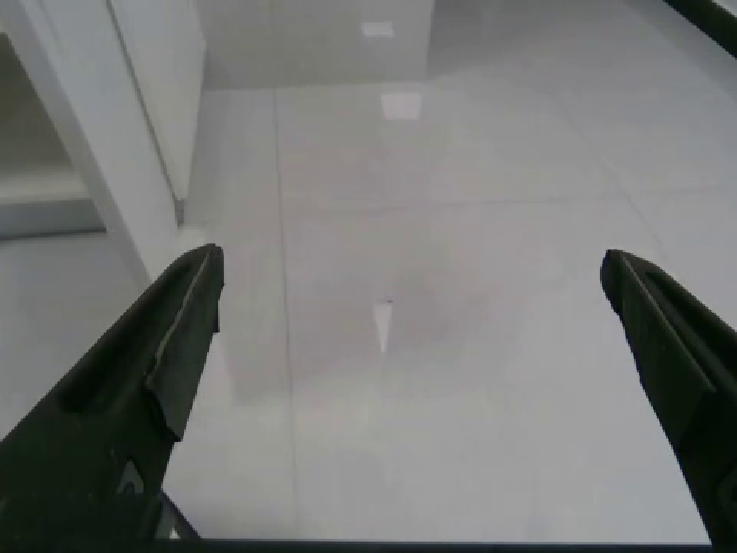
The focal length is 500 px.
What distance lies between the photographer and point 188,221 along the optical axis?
1018 millimetres

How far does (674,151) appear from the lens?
1.259 m

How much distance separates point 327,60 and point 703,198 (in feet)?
3.251

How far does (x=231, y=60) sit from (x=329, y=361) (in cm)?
88.5

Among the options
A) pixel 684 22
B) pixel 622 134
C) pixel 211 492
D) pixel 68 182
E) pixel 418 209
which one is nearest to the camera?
pixel 211 492

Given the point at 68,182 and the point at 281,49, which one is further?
the point at 281,49

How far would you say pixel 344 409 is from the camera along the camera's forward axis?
30.92 inches

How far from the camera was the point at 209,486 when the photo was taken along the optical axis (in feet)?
2.315

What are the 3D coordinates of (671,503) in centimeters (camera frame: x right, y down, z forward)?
(44.0, 32.9, 71.3)

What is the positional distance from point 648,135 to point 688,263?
1.438 feet

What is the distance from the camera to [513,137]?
1.261m

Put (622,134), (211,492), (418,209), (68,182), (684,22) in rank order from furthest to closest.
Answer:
(684,22)
(622,134)
(418,209)
(68,182)
(211,492)

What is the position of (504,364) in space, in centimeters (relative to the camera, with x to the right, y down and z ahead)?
(23.2, 15.1, 85.0)

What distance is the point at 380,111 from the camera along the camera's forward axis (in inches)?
51.39

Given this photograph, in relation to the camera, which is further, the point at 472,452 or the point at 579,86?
the point at 579,86

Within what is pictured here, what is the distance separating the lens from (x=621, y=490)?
2.367 ft

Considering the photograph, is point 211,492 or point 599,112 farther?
point 599,112

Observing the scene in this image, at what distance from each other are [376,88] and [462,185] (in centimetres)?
43.0

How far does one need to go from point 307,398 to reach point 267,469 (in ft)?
0.394

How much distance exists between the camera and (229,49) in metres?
1.277

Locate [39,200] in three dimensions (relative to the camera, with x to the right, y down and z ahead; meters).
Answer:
(-0.561, -0.130, 0.863)

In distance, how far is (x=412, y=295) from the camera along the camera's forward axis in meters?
0.935

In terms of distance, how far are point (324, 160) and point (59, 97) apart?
2.671 ft
